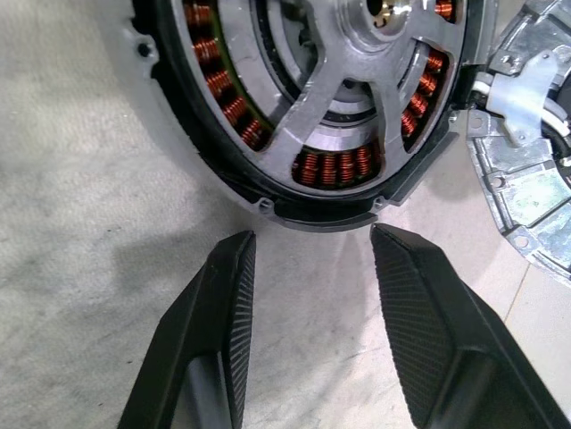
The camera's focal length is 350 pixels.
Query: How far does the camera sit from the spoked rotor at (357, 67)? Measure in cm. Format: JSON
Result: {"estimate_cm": 7.5}
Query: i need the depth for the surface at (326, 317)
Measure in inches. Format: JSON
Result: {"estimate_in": 5.0}
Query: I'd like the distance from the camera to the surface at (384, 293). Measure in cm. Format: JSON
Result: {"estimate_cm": 10.6}
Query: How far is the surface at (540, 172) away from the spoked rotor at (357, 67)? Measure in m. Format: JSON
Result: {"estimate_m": 0.062}
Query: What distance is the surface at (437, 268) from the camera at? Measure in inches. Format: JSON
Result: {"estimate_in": 3.0}
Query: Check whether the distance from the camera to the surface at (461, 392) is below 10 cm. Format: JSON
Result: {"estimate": true}
